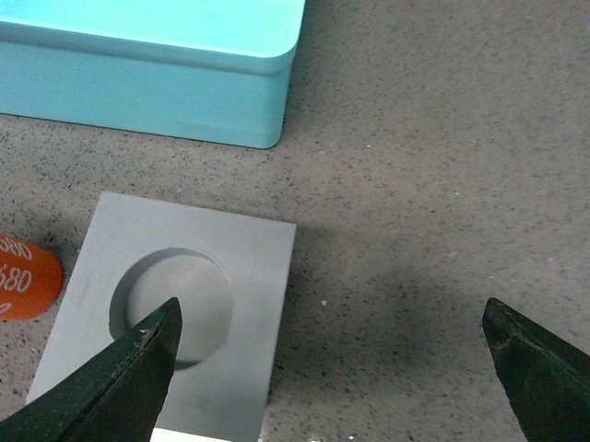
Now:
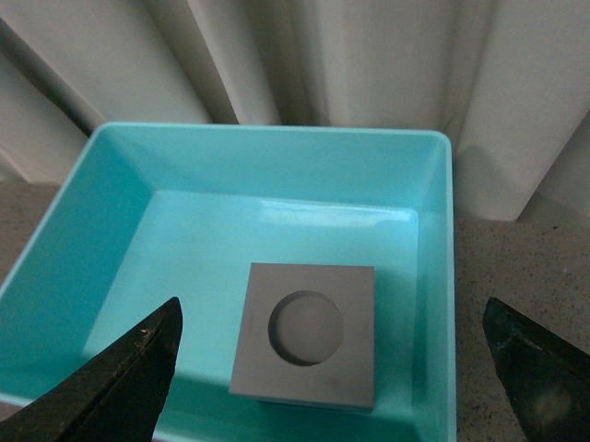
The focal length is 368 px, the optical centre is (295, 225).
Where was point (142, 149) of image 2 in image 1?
out of view
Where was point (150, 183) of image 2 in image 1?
out of view
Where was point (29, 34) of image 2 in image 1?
out of view
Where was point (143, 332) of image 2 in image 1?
on the gripper
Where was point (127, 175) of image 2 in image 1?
out of view
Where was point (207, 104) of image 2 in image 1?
out of view
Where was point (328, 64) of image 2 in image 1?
out of view
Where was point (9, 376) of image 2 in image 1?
out of view
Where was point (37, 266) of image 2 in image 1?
out of view
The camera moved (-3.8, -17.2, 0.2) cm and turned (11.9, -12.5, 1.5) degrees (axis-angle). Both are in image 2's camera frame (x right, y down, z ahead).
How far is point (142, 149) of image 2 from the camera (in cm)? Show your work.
Match in image 1: out of view, so can't triangulate
Depth by eye: about 36.7 cm
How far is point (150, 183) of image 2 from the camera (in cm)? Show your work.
Match in image 1: out of view, so can't triangulate
Depth by eye: about 41.4 cm
